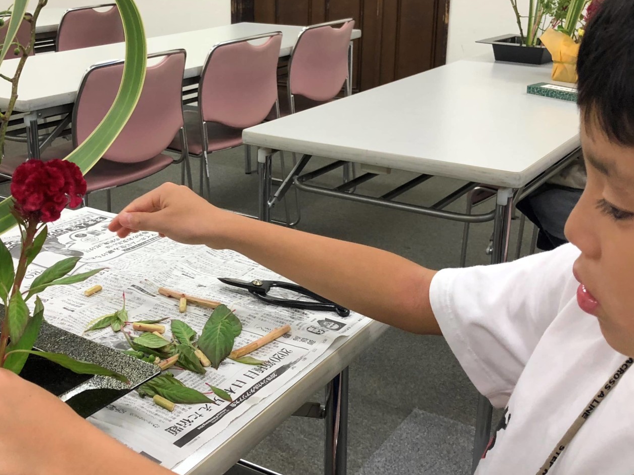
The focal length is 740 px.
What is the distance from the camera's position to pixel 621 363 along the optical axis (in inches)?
25.9

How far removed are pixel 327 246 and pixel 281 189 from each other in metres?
0.93

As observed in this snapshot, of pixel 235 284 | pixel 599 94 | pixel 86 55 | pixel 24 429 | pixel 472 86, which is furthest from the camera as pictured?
pixel 86 55

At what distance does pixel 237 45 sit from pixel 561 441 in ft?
7.32

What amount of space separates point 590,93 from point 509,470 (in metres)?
0.39

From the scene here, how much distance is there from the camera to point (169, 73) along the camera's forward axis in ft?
7.79

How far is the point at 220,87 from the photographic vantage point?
2684 mm

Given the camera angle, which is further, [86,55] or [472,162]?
[86,55]

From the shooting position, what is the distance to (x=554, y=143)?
1695 mm

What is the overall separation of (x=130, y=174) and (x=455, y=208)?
5.31ft

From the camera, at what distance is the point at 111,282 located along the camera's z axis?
39.0 inches

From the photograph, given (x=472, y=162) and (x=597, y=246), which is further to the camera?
(x=472, y=162)

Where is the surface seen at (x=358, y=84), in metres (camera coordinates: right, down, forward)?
(0.29, -1.08, 5.21)

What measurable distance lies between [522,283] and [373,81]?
4496 mm

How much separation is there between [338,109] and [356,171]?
176cm

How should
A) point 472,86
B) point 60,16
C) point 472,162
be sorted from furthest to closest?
1. point 60,16
2. point 472,86
3. point 472,162

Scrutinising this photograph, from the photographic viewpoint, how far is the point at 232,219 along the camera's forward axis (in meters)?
0.93

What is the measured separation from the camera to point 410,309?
88 centimetres

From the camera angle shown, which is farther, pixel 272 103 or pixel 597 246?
pixel 272 103

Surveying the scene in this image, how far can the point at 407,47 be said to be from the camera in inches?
195

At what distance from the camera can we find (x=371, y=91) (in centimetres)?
230

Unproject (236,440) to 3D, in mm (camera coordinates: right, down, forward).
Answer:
(-77, 193, 711)

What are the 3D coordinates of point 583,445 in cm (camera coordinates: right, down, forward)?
(22, 17, 64)
